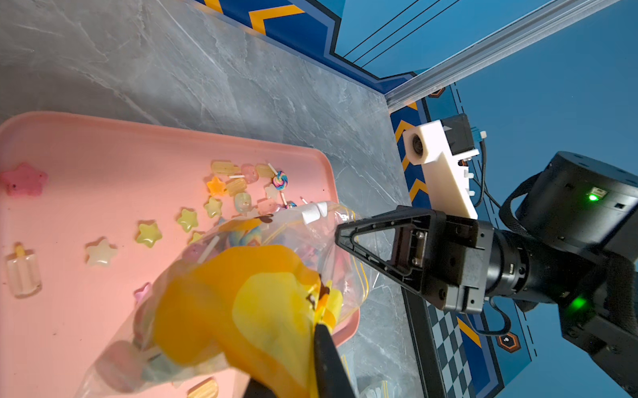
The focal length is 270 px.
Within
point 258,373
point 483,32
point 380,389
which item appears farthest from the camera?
point 483,32

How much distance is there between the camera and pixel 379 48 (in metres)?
0.57

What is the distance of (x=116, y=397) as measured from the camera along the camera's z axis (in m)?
0.20

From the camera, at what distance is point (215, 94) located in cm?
32.6

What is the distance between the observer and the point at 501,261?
0.23 meters

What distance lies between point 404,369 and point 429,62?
0.63m

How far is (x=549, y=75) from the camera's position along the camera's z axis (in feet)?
1.90

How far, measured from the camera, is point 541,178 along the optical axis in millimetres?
239

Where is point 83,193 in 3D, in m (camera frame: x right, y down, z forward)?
(-0.193, -0.005, 0.206)

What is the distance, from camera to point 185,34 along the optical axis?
31.0 cm

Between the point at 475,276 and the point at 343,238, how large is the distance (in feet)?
0.32

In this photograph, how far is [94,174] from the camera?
21.3cm

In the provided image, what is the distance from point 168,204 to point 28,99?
0.424ft

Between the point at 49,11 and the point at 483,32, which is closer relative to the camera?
the point at 49,11

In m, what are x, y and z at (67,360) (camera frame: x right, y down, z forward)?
(-0.179, 0.108, 0.183)

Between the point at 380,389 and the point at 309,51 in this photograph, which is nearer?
the point at 380,389

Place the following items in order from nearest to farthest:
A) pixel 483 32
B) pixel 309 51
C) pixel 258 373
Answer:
pixel 258 373, pixel 309 51, pixel 483 32

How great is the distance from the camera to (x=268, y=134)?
378 millimetres

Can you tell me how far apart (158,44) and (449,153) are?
32.0 cm

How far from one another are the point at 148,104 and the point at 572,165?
0.38m

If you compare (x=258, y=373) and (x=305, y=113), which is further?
(x=305, y=113)

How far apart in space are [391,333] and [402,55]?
54.6 centimetres

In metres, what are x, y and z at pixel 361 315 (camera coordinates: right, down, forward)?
(0.066, 0.176, 0.447)
